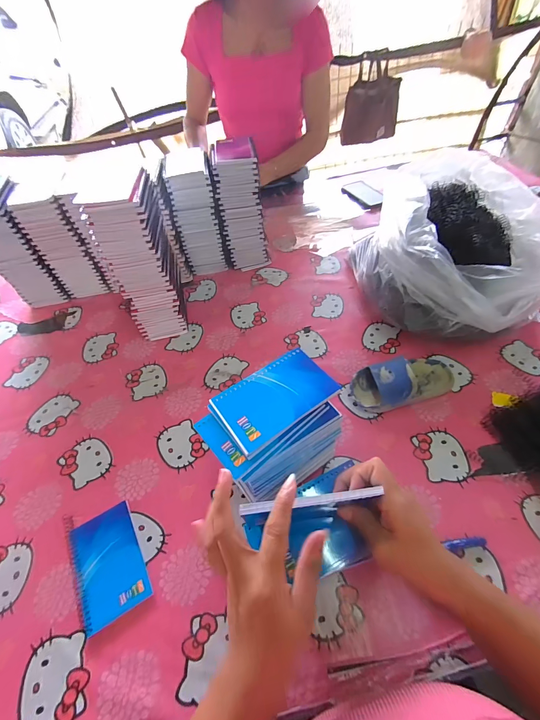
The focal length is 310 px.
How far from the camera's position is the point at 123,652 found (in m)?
0.359

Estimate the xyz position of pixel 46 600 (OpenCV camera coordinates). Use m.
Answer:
(-0.285, 0.307, 0.397)

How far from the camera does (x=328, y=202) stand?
1029 millimetres

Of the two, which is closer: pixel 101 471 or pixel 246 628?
pixel 246 628

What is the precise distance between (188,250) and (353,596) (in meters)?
0.718

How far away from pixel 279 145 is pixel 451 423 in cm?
103.6

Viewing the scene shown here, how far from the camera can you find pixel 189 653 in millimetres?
355

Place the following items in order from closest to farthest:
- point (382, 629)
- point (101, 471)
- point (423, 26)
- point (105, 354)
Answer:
1. point (382, 629)
2. point (101, 471)
3. point (105, 354)
4. point (423, 26)

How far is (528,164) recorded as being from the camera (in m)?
1.758

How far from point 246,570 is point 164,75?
66.90 inches

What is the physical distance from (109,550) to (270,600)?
0.306m

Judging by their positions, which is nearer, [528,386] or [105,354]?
[528,386]

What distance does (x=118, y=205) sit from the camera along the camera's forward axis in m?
0.474

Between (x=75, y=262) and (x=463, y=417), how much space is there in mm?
838

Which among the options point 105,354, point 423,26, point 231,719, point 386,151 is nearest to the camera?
point 231,719

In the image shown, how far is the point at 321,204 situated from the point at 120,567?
1.064 m

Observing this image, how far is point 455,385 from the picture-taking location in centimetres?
54.5

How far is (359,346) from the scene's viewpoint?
621 mm

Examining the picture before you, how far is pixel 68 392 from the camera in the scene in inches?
23.56

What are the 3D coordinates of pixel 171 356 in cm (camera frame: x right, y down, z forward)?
(-20.1, -0.7, 63.8)

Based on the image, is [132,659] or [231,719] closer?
[231,719]

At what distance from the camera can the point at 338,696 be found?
32.8 cm

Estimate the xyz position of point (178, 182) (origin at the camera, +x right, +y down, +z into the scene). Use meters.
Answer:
(-0.186, -0.361, 0.635)
